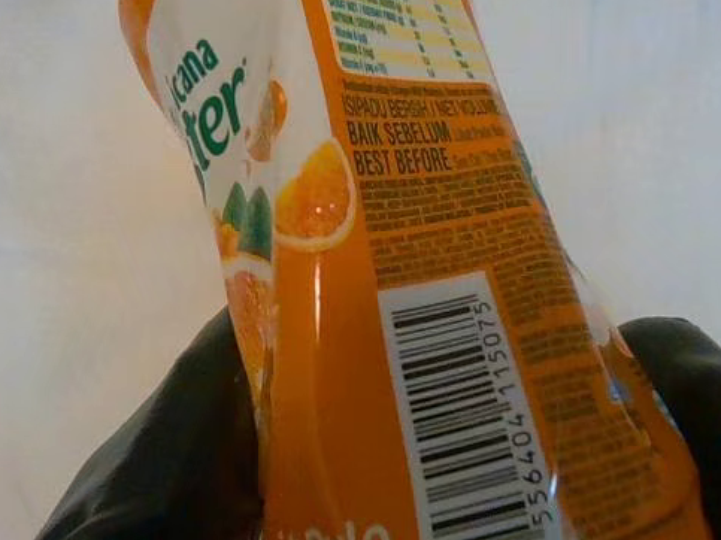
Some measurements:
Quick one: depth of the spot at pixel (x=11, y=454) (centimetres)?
11.6 centimetres
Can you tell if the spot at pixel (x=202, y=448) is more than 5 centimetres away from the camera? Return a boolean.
true
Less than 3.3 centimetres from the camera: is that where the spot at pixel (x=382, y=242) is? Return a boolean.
false
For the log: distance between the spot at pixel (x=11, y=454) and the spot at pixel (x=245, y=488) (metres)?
0.071 metres
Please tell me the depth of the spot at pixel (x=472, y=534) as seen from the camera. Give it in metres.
0.055 metres
